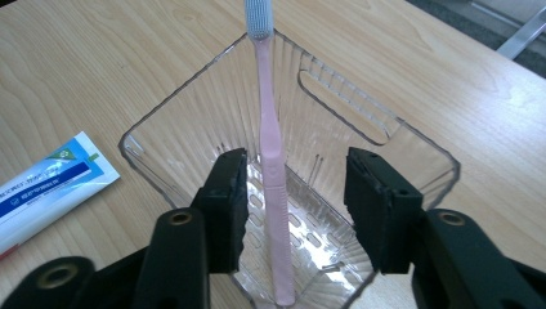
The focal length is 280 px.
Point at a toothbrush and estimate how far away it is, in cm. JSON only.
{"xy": [269, 148], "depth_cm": 14.2}
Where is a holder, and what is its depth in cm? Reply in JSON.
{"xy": [168, 131], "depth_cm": 13.5}
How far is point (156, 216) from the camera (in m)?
0.212
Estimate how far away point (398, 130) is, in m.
0.116
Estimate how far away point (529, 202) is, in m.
0.214
